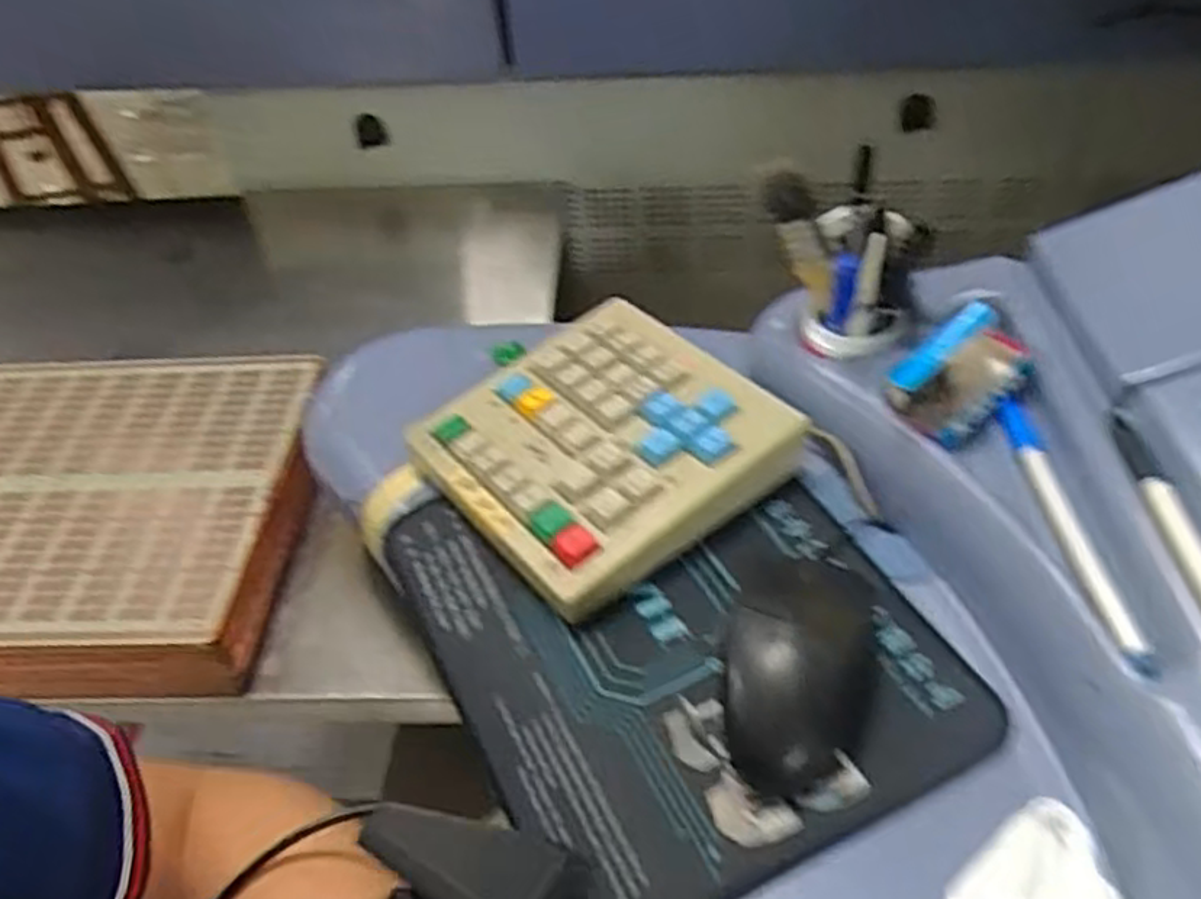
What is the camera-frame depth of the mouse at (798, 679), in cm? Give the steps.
Edge pixels: (793, 557), (793, 799)
Real span across the view ≈ 10.3 cm
Apparent span = 799 - 557 = 242 px
Focal length ≈ 940 px
Depth = focal length * real span / apparent span = 940 * 10.3 / 242 = 40.0 cm
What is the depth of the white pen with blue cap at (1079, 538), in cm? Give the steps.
Edge pixels: (1002, 401), (1146, 673)
Real span across the view ≈ 13.2 cm
Apparent span = sqrt((1146 - 1002)^2 + (673 - 401)^2) = 308 px
Depth = focal length * real span / apparent span = 940 * 13.2 / 308 = 40.3 cm
